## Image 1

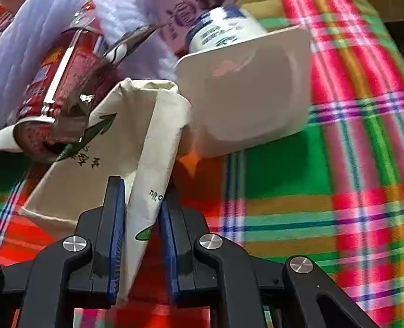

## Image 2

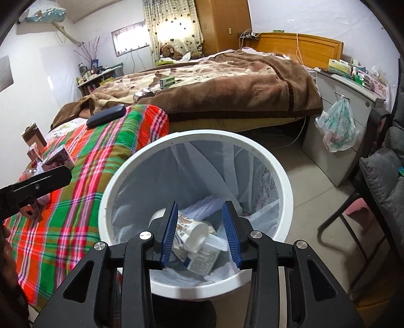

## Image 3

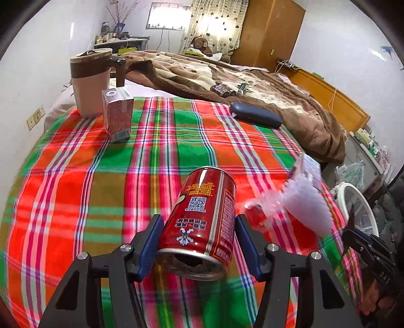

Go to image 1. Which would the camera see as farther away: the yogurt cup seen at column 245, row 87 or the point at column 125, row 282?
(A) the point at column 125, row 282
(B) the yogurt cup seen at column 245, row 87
B
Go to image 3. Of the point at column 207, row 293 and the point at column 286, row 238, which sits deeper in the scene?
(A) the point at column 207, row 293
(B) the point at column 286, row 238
B
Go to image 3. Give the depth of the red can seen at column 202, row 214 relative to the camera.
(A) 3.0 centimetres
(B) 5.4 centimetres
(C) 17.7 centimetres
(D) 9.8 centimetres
D
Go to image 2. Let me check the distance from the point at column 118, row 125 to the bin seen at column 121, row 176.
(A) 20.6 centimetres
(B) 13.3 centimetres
A
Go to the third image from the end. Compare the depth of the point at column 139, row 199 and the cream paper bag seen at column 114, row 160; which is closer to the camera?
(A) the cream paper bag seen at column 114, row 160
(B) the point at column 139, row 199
B
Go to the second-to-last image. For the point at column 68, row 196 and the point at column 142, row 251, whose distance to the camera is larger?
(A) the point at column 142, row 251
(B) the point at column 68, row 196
B
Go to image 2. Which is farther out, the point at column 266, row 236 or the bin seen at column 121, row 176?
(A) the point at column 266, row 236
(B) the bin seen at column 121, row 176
B
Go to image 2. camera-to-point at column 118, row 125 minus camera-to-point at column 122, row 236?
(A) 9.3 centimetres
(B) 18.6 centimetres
B
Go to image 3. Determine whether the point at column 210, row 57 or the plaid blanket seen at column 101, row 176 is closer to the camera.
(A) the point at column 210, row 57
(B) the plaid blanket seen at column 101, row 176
B
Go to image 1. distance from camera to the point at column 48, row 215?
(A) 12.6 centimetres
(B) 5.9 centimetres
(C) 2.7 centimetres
A
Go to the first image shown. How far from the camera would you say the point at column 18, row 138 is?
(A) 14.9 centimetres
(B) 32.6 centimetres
A
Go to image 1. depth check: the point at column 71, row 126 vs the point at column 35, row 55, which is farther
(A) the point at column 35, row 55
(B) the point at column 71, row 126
A
